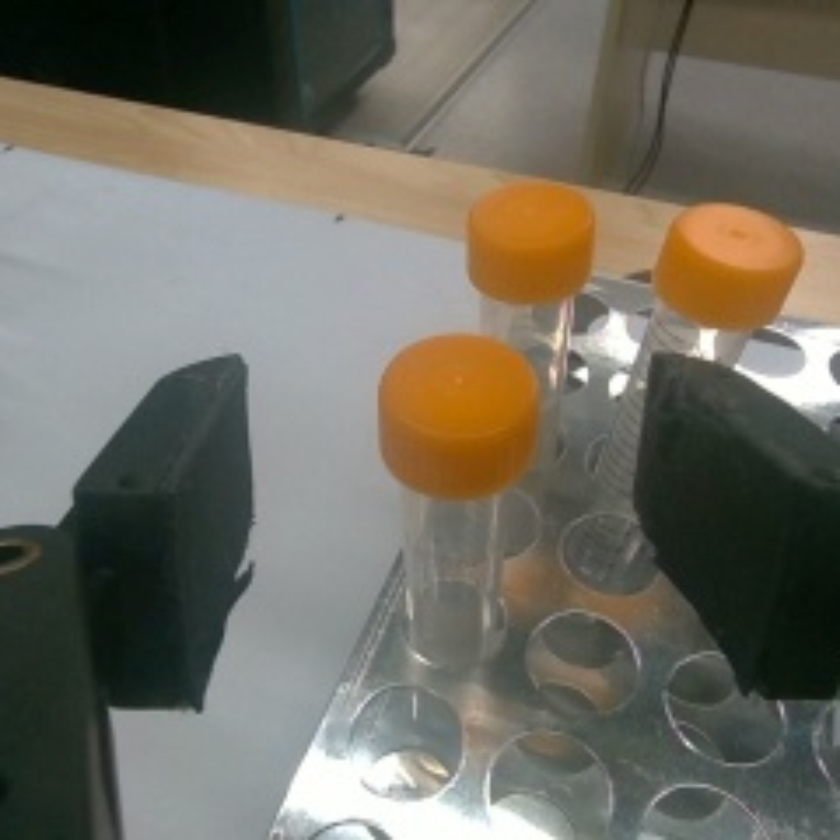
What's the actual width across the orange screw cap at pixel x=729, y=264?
19 millimetres
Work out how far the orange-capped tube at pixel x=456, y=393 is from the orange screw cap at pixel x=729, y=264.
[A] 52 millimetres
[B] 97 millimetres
[A] 52 millimetres
